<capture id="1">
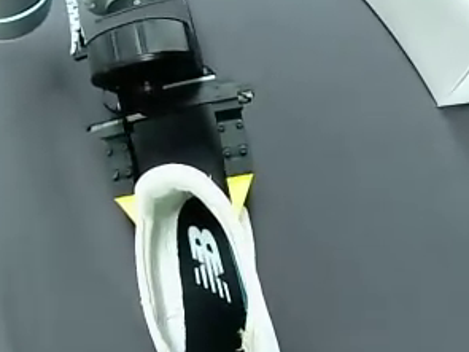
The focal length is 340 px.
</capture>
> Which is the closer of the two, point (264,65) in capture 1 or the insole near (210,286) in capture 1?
The insole near (210,286) in capture 1, by the look of it.
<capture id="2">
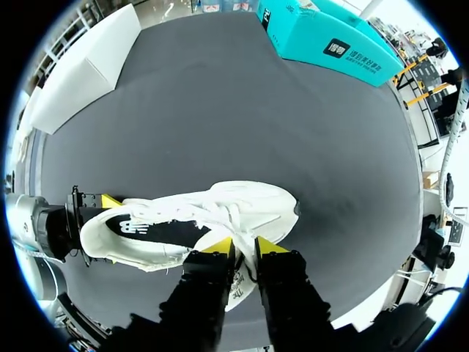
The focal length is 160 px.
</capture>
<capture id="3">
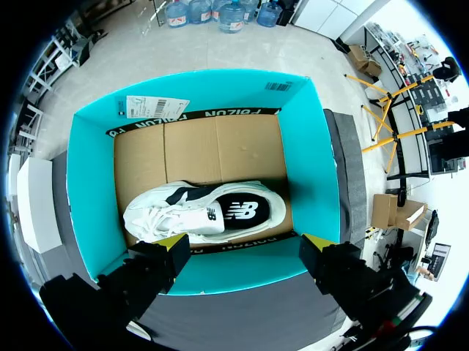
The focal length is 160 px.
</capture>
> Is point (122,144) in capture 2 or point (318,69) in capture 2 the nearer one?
Should be point (122,144) in capture 2.
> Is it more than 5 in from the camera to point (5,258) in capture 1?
yes
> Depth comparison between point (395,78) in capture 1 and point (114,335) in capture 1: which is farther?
The farther one is point (395,78) in capture 1.
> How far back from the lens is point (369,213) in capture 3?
The camera is 52.5 in from point (369,213) in capture 3.
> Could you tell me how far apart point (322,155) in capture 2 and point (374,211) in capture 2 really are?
Roughly 8.2 in in a straight line.
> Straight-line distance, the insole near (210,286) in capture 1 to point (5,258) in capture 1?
~9.3 in
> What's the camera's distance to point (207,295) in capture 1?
The depth is 9.2 in.
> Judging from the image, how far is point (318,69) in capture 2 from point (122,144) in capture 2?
Looks like 18.1 in.
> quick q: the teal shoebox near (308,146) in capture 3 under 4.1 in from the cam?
no
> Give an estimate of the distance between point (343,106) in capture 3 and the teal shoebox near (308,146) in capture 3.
Estimated: 66.1 in.
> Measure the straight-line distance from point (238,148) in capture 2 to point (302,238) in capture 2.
~7.3 in
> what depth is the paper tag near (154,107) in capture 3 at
About 8.2 in from the camera.
